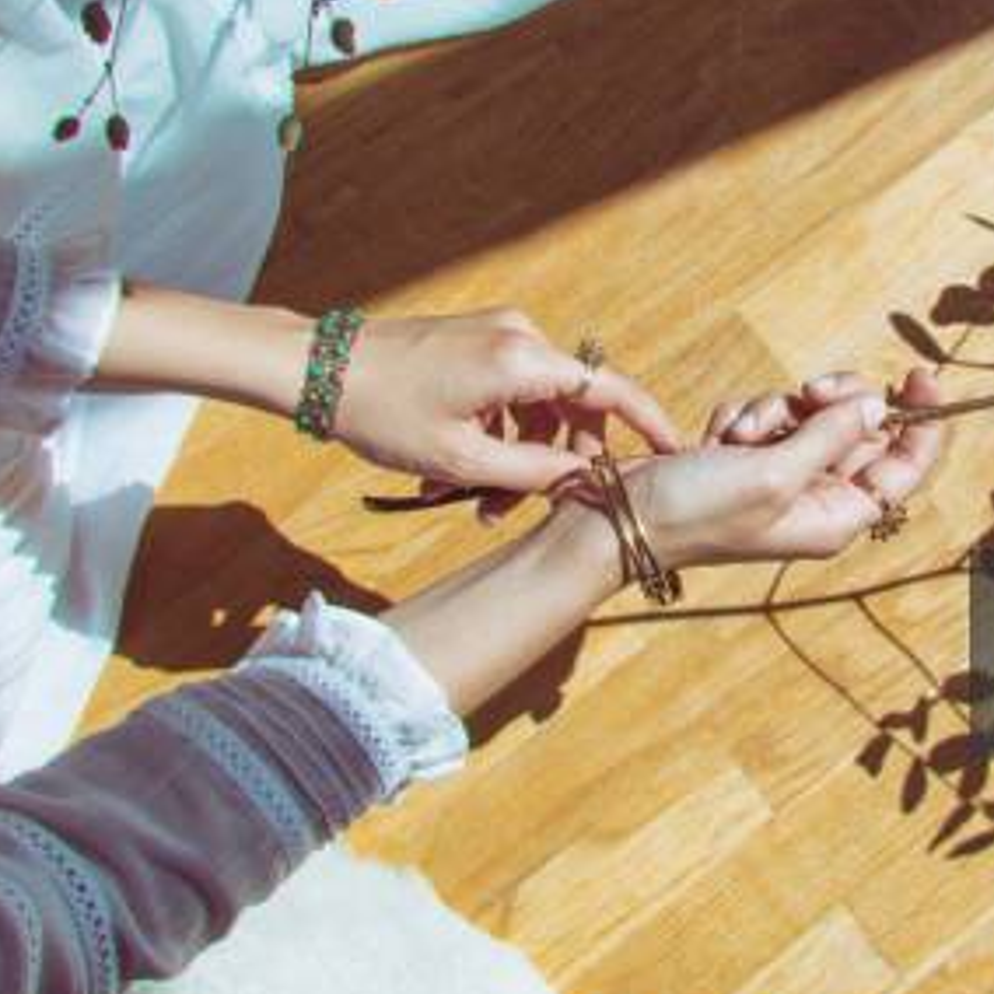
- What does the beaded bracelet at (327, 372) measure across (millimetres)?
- About 15mm across.
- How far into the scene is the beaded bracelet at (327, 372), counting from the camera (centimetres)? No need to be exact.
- The beaded bracelet at (327, 372) sits about 81cm away.
